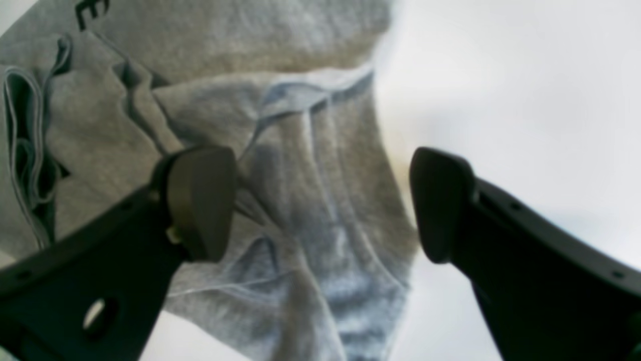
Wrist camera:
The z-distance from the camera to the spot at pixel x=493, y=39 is 9.9 cm.
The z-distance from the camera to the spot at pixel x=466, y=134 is 10.6 cm.
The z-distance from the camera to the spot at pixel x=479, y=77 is 10.2 cm.
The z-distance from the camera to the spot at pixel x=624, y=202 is 9.0 cm.
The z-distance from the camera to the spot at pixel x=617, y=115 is 8.7 cm.
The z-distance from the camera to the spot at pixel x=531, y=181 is 9.9 cm.
